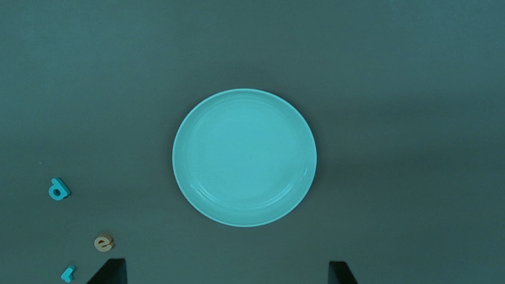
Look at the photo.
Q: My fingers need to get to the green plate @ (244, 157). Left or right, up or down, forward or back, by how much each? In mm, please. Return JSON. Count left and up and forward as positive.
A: {"left_mm": -1, "up_mm": 1, "forward_mm": 331}
